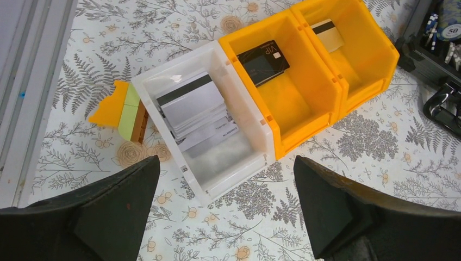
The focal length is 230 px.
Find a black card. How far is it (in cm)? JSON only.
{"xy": [263, 61], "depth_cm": 37.0}
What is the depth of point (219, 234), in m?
0.334
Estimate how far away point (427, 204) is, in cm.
40.2
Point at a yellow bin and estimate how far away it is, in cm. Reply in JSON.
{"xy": [298, 99], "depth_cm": 39.0}
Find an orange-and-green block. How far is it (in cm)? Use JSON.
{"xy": [120, 113], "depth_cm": 31.0}
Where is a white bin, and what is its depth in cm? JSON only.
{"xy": [215, 171], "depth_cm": 34.8}
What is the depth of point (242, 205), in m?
0.347
